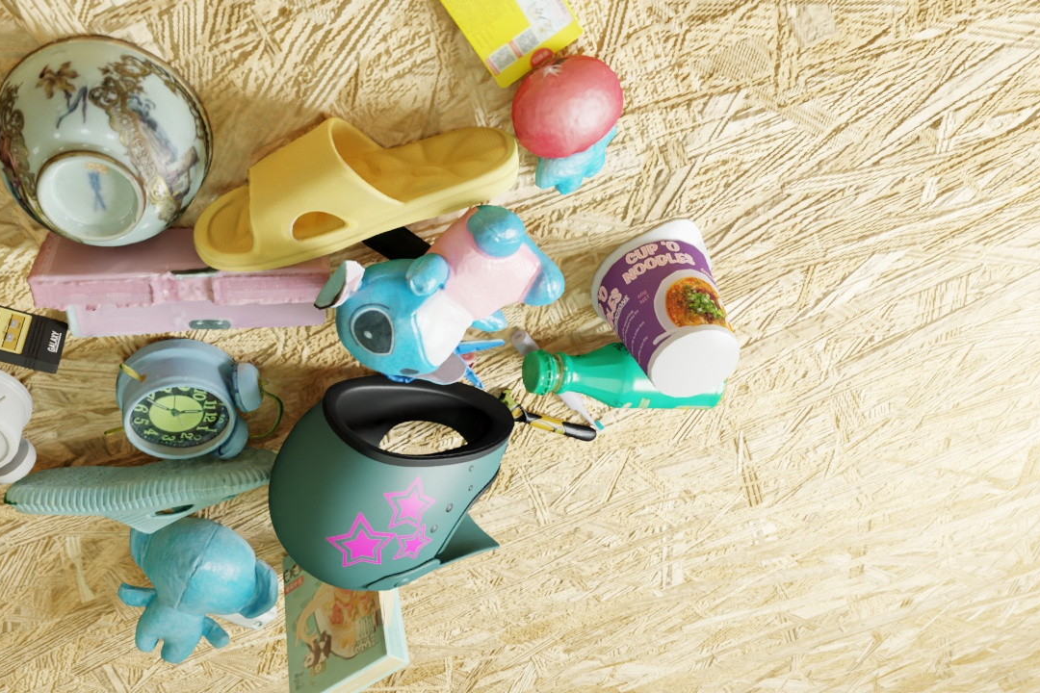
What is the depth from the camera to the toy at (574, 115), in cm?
71.0
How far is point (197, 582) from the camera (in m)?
0.951
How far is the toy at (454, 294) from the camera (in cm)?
72.9
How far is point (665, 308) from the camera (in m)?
0.762
